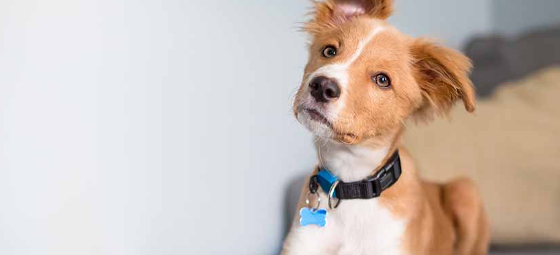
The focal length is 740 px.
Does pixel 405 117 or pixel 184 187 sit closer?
pixel 405 117

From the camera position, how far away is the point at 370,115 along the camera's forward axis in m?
1.93

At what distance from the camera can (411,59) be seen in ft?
6.93

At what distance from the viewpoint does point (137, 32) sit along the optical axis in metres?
2.62

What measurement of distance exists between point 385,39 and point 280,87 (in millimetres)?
1167

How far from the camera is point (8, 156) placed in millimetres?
2276

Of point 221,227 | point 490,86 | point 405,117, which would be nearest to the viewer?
point 405,117

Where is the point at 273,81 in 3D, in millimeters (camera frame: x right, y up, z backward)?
(-28, 195, -3163)

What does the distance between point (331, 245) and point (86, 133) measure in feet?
3.13

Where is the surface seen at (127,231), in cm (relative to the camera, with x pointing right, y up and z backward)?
(-54, -37, -262)

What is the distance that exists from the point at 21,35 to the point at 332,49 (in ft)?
3.21

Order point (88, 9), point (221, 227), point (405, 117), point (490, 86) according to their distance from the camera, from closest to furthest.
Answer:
point (405, 117) → point (88, 9) → point (221, 227) → point (490, 86)

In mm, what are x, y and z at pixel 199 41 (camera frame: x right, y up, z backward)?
(-306, 329, -2840)

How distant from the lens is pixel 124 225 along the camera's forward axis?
261cm

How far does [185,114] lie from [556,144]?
6.25 ft

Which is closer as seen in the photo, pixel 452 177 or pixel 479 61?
pixel 452 177

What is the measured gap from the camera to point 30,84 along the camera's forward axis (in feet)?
7.63

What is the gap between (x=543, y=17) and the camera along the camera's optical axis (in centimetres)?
455

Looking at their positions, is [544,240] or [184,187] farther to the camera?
[544,240]

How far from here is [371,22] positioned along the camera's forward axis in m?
2.14

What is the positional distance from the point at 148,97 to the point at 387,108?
101 cm

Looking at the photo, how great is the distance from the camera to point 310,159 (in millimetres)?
3451

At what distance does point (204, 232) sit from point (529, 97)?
1.82 metres
